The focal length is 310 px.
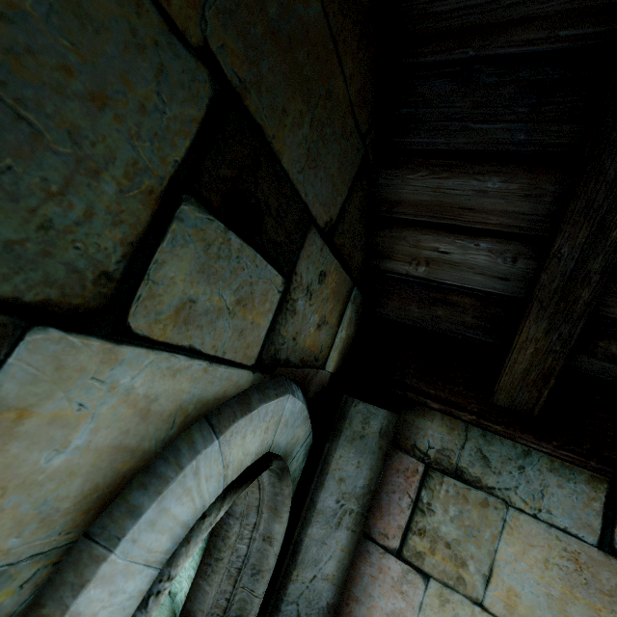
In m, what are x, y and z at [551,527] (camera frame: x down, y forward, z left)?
(0.92, 1.29, -1.02)

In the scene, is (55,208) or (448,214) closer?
(55,208)

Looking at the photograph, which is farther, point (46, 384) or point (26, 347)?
point (46, 384)

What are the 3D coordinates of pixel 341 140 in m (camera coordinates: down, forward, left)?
(-0.59, 1.08, -0.12)

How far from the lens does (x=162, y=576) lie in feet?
2.49

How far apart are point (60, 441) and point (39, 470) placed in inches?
2.0

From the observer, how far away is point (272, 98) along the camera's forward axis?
75cm

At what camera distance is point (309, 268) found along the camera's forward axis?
1.12 meters

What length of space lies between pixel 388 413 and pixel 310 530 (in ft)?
2.07

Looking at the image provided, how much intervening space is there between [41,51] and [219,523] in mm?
1660

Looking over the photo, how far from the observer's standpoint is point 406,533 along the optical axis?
148cm

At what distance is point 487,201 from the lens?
3.96 ft

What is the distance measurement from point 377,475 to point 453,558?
0.46m

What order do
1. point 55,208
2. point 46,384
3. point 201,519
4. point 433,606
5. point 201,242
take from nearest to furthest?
point 55,208 → point 46,384 → point 201,242 → point 201,519 → point 433,606

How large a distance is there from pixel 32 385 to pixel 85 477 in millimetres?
233

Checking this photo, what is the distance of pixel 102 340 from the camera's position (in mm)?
544

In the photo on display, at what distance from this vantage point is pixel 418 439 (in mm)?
1575

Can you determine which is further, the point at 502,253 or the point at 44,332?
the point at 502,253

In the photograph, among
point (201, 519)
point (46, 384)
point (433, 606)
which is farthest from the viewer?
point (433, 606)

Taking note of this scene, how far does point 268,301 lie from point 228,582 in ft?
4.35

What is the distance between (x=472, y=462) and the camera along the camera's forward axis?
146 centimetres

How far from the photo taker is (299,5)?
742mm

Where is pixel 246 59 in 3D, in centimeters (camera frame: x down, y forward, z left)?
(-53, 65, 13)
